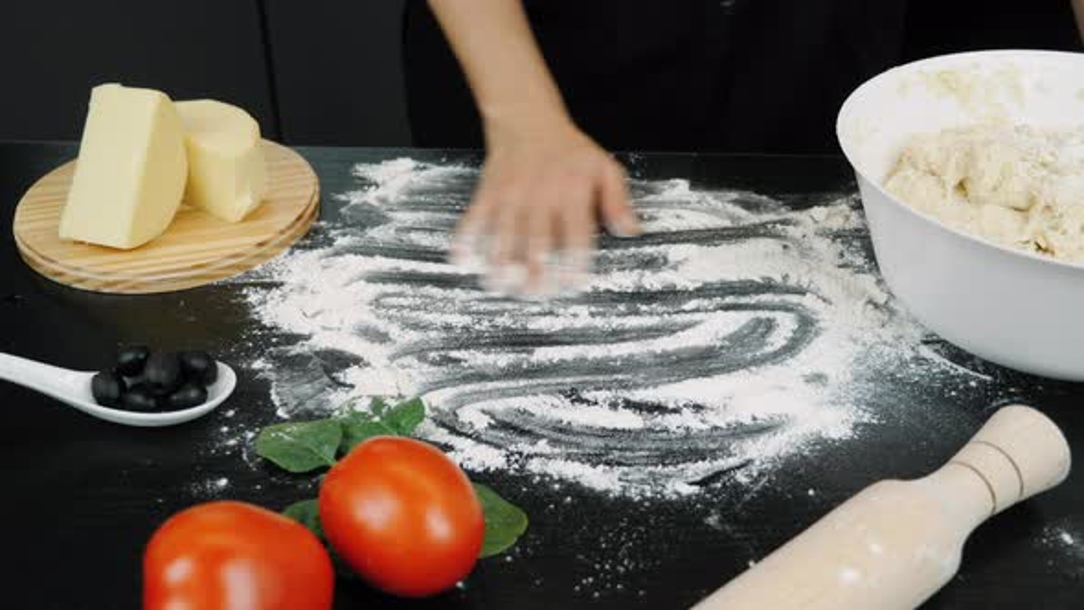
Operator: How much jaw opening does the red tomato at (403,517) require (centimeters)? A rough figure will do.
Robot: 7 centimeters wide.
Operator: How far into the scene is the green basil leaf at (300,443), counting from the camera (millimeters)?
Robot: That's 838 millimeters.
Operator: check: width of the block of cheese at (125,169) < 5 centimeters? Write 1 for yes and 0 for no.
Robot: 0
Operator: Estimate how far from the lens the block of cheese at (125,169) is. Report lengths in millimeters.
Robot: Depth: 998 millimeters.
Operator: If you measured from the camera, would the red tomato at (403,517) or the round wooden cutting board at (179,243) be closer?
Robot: The red tomato is nearer the lens.
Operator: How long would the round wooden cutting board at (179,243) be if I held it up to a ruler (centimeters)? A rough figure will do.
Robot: Best guess, 19 centimeters.
